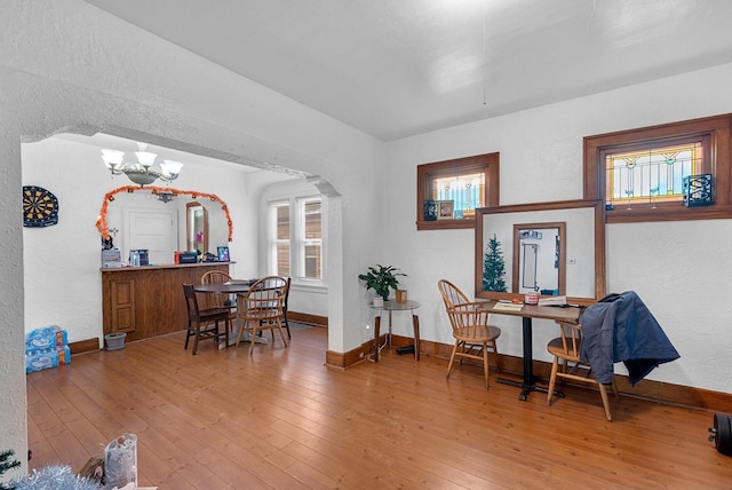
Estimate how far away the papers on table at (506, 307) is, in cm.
305.9
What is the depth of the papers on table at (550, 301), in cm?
309.4
